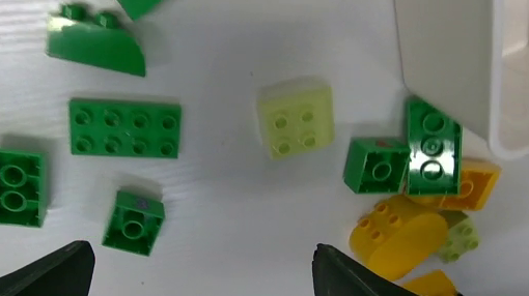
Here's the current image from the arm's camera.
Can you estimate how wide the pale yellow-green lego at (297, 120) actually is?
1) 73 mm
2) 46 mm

2

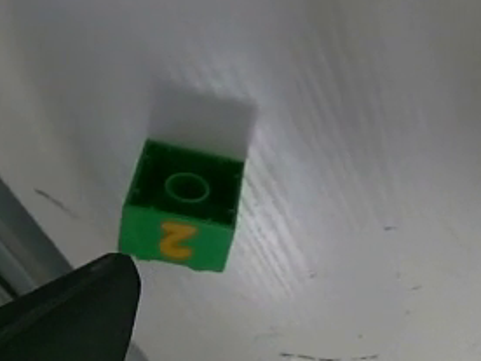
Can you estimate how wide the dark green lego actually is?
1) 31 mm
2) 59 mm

1

